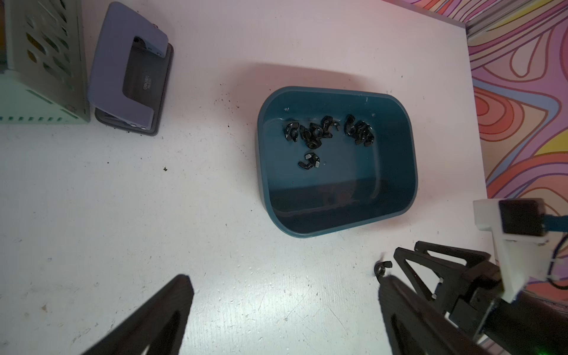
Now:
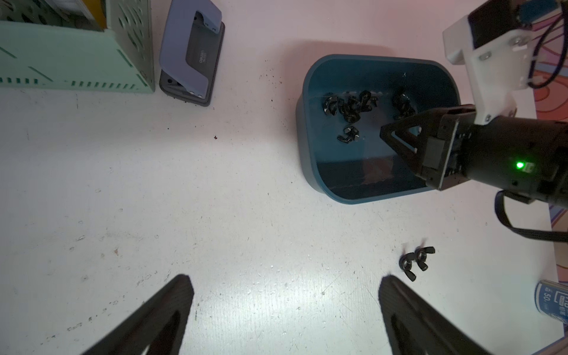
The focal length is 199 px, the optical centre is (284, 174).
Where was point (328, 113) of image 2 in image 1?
[290, 138]
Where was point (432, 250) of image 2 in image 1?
[390, 264]
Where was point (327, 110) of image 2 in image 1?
[288, 136]
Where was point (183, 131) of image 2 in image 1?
[127, 165]
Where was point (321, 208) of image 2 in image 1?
[282, 233]
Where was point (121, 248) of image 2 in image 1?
[51, 303]
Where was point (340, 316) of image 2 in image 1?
[303, 339]
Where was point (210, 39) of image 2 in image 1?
[155, 63]
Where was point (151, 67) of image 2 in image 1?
[84, 95]
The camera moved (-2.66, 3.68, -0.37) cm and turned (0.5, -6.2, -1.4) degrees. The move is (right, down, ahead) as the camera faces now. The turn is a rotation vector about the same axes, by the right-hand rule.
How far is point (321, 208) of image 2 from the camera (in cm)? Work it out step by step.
In image 1: (282, 233)
Lens distortion: small
Corrected for the turn = (282, 233) rotated by (-0.5, 6.2, 1.4) degrees = (302, 235)
Shift in y = 235 - 208 = 27 px
Pixels from centre = 235 - 174 = 61 px
Depth = (focal length · move down - pixels from centre · move ahead) / shift = (199 · 3.68 - 61 · (-0.37)) / 27 = (732.32 - (-22.57)) / 27 = 754.89 / 27 = 28.0 cm
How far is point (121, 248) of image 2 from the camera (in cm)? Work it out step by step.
In image 1: (51, 303)
Lens distortion: small, but non-square pixels can throw off triangulation
Depth ≈ 21.5 cm
